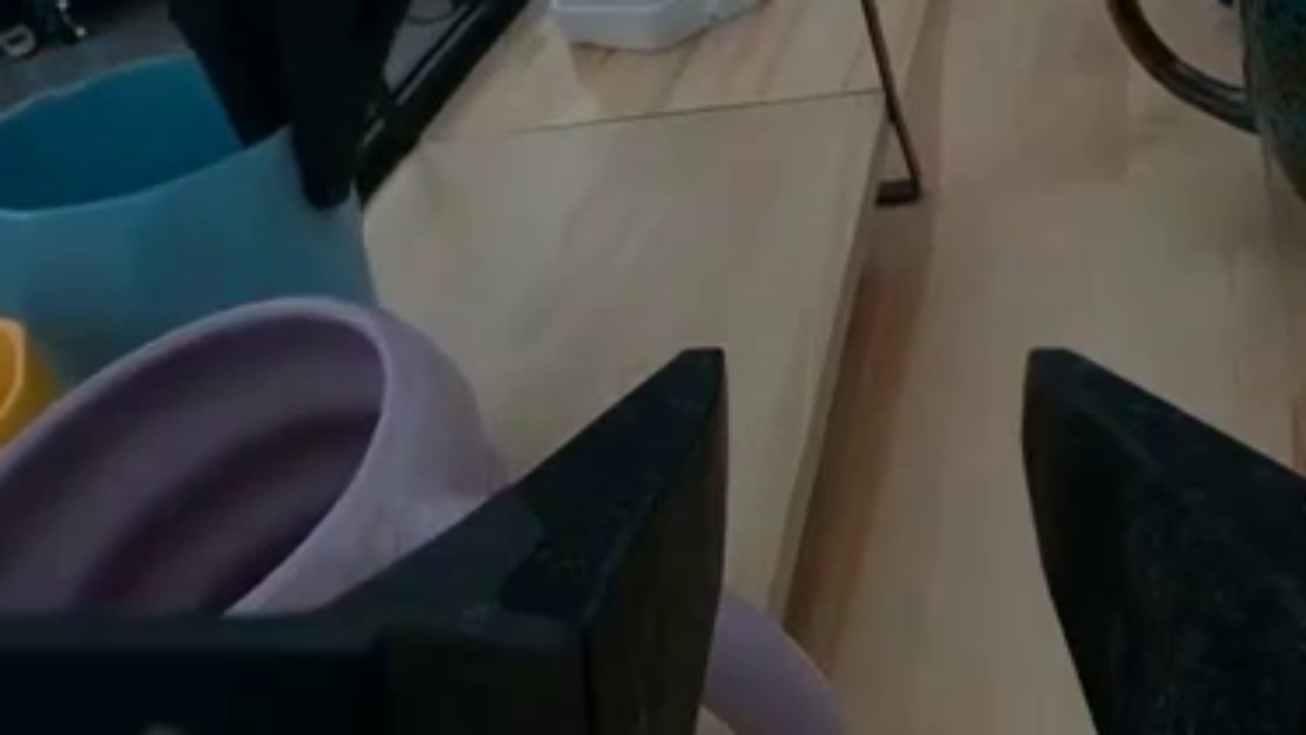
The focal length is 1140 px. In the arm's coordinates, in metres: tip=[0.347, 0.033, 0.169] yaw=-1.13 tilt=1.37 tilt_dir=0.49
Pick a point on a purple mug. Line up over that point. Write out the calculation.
Purple mug: at (243, 488)
Where the gripper would land: below the picture
Offset right in the picture: about -0.119 m
Offset up in the picture: about 0.057 m
Picture right, in the arm's axes = (cos(yaw), sin(yaw)) = (cos(-1.13), sin(-1.13)) = (0.427, -0.904)
Picture up, in the arm's axes = (-sin(yaw), cos(yaw)) = (0.904, 0.427)
Move = offset right * picture right + offset up * picture up = -0.119 * (0.427, -0.904) + 0.057 * (0.904, 0.427) = (0.001, 0.132) m
Goal = tip + move = (0.347, 0.033) + (0.001, 0.132) = (0.348, 0.165) m
Length of the move = sqrt(0.001^2 + 0.132^2) = 0.132 m
Already lined up (within 0.02 m)? 0.132 >= 0.02, so no
